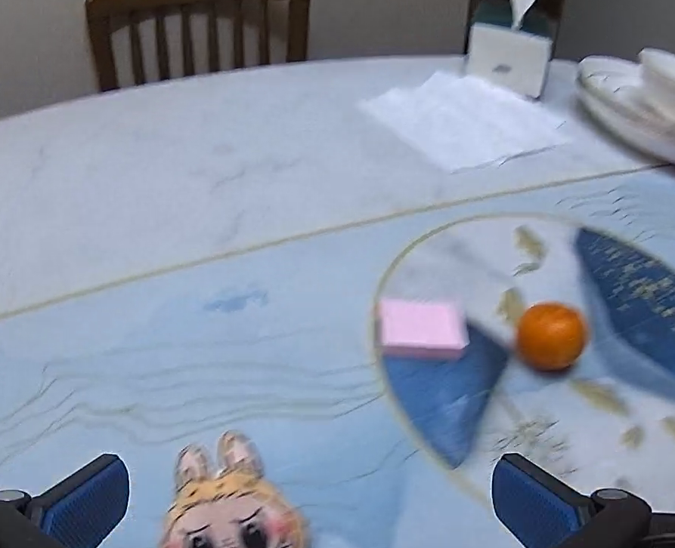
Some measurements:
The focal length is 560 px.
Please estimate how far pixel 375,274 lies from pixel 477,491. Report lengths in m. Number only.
0.145
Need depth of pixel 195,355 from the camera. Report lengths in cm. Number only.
27.5
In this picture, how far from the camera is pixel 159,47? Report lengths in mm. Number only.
1097
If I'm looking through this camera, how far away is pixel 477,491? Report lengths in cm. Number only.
22.4
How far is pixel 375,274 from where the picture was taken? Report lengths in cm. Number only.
33.0
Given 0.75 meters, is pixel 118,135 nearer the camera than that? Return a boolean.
True
